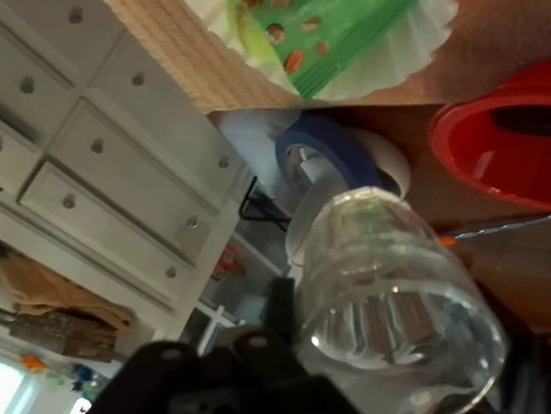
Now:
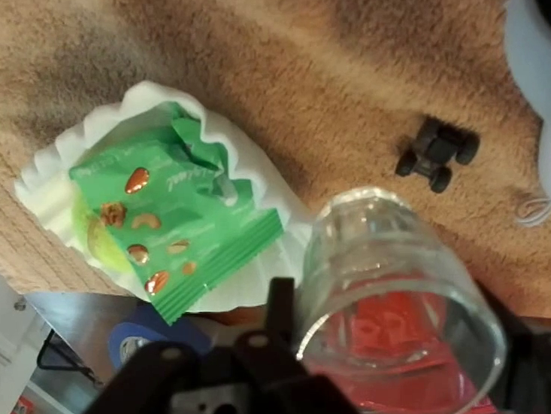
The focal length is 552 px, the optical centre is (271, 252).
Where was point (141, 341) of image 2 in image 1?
[301, 149]
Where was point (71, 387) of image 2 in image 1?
[269, 240]
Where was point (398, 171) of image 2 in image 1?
out of view
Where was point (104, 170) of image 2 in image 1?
out of view
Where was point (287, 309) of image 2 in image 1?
on the gripper
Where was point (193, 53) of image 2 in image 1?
out of view
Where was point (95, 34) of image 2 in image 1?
out of view
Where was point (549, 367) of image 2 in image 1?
on the gripper
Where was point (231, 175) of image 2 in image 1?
out of view
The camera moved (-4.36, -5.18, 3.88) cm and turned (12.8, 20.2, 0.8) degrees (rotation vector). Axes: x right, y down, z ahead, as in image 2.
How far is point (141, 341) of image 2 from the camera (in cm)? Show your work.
In image 1: (301, 149)
Lens distortion: small
Corrected for the turn = (301, 149) rotated by (-12.8, -20.2, -0.8) degrees = (101, 274)
Parallax in y = 274 − 341 = -67 px
Pixels from centre = 274 − 252 = 22 px
Depth = (focal length × move down − pixels from centre × move ahead) / parallax = (552 × (-5.18) − 22 × 3.88) / (-67) = (-2859.36 − 85.36) / (-67) = -2944.72 / (-67) = 44.0 cm
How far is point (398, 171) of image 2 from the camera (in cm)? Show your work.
In image 1: out of view, so can't triangulate
Depth ≈ 26.4 cm
